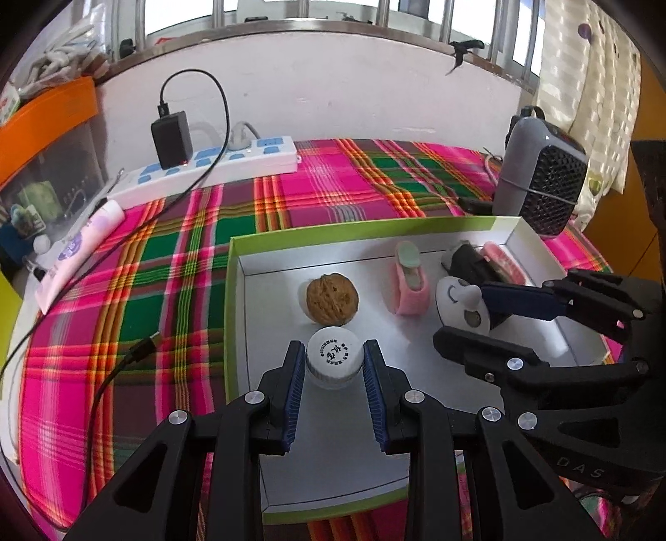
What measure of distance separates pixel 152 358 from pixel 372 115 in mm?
486

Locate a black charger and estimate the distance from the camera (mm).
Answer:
(171, 141), 219 mm

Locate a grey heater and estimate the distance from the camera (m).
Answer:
[541,175], 0.162 m

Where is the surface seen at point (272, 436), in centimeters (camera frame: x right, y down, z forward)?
(-1.8, 4.5, 6.4)

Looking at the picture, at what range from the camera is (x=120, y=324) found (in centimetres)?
13.6

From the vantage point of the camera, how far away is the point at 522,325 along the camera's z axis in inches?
6.00

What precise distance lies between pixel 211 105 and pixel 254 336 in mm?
401

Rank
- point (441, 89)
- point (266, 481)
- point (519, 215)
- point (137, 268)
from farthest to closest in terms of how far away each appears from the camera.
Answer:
1. point (441, 89)
2. point (519, 215)
3. point (137, 268)
4. point (266, 481)

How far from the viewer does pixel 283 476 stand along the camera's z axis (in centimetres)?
9.3

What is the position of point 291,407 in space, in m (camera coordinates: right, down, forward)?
(-0.014, 0.042, 0.078)

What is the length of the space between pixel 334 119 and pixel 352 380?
436mm

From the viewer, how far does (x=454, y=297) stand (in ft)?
0.41

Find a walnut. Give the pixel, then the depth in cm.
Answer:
[332, 299], 13.5 cm

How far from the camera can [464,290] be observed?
0.12 meters

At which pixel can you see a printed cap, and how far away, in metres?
(333,354), 0.111 metres

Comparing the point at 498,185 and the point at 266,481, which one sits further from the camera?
the point at 498,185

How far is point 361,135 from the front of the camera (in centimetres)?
42.4

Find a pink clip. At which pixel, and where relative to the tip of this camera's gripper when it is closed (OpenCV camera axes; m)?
(410, 279), offset (0.047, -0.037, 0.019)

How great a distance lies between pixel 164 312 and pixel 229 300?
7.2 centimetres

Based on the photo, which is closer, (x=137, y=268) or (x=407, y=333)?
(x=407, y=333)

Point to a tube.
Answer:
[79, 254]

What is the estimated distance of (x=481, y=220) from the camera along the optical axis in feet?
0.58

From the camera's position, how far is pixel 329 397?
12.1 cm
